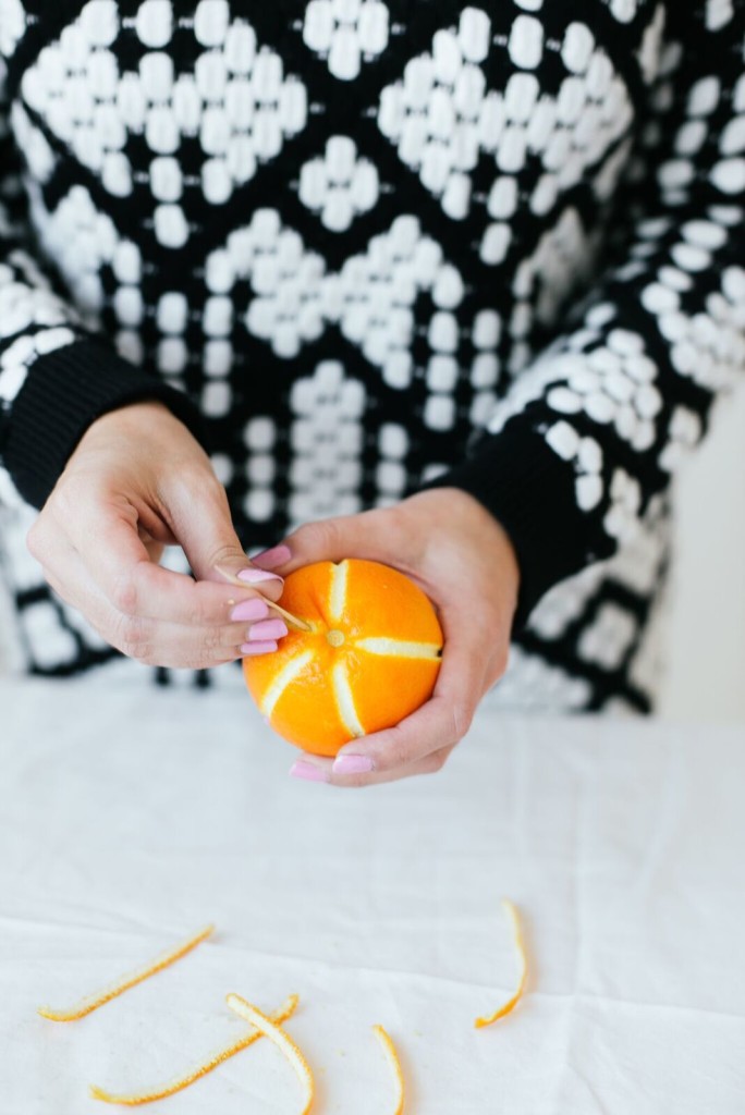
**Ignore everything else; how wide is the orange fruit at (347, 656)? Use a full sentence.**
The width across the orange fruit at (347, 656) works out to 0.077 m.

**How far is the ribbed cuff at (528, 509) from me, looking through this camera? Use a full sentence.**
The distance from the camera to the ribbed cuff at (528, 509) comes out to 0.684 m.

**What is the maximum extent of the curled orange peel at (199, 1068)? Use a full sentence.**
The maximum extent of the curled orange peel at (199, 1068) is roughly 0.077 m.

